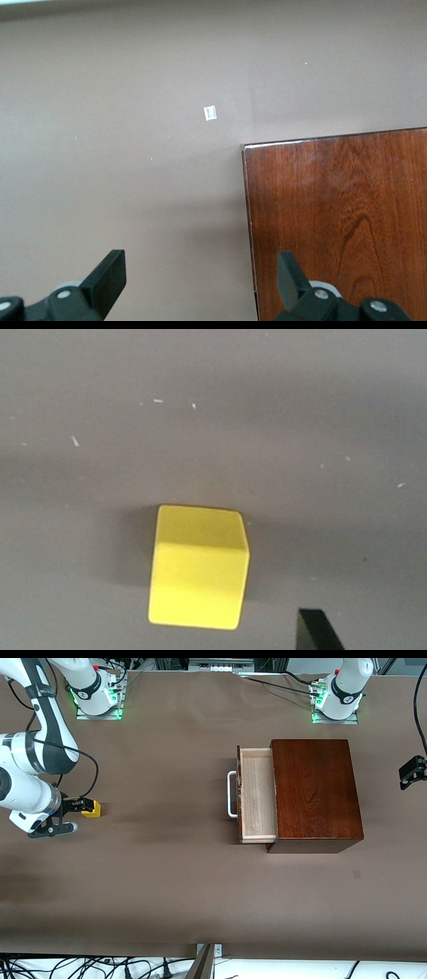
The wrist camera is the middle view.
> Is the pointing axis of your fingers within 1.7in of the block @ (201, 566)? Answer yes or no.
Yes.
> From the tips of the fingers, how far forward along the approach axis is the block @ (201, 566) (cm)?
10.2cm.
